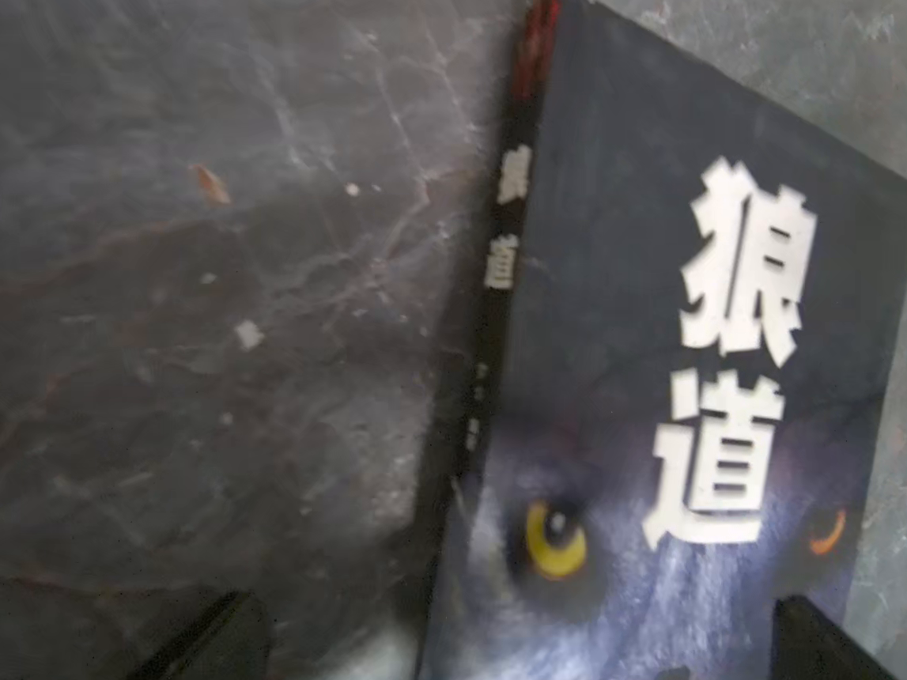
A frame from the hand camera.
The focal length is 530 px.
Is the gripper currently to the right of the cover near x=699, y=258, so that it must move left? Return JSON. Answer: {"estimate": false}
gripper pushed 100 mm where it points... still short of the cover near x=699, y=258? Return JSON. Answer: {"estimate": false}
